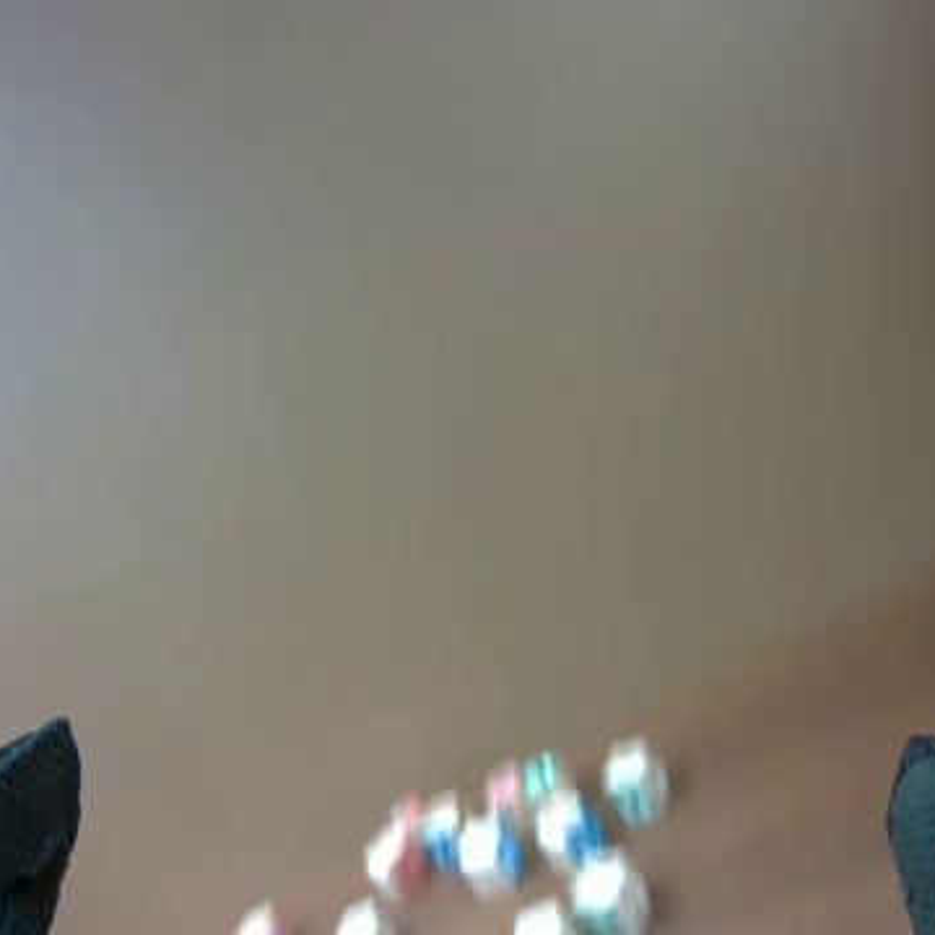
Prompt: Give the depth of the cube at <611, 894> relative to the camera.
Response: about 18.5in

Prompt: For alignment with the cube at <611, 894>, how should the TCP move across and up or down in its own frame?
Response: 2.7in to the right, 13.5in down

